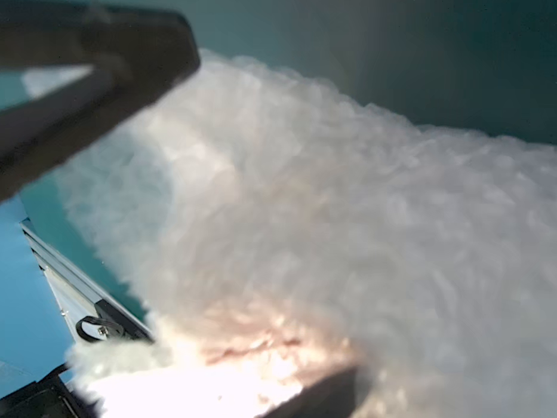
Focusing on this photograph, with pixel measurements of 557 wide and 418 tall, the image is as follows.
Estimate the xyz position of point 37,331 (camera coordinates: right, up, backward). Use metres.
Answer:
(-0.374, -0.185, -0.738)

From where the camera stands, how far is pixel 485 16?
0.340 feet

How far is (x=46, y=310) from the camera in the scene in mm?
728

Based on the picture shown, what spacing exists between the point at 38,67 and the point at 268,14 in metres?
0.100

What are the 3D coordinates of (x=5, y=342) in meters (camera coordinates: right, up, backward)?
(-0.407, -0.194, -0.720)

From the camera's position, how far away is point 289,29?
6.17 inches

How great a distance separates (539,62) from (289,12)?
91 millimetres

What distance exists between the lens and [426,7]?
0.378 feet

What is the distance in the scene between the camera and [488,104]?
111 mm

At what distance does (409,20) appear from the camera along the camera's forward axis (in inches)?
4.75

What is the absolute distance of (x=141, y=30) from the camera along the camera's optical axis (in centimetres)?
8.4

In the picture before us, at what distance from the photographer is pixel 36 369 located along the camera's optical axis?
2.518ft

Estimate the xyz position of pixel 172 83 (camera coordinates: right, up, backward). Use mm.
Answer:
(-21, 25, -95)

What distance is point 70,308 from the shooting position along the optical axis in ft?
2.089

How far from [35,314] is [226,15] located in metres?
0.685
